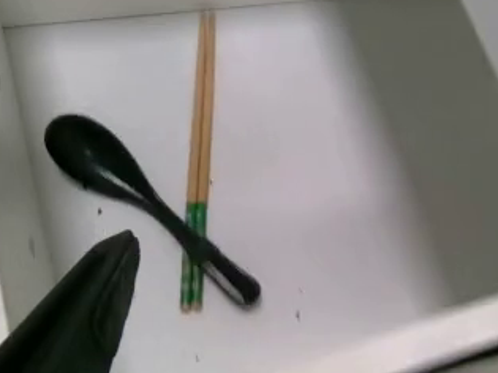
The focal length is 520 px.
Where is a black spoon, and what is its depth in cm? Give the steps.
Position in the image: (89, 152)
Opposite edges: (54, 119), (240, 304)
Apparent size = √((240 − 54)² + (304 − 119)²) = 262 px
Physical size ≈ 17.4 cm
Depth = focal length × physical size / apparent size = 520 × 17.4 / 262 = 34.5 cm
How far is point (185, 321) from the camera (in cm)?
32.8
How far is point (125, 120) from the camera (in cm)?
35.5
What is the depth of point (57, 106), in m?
0.353
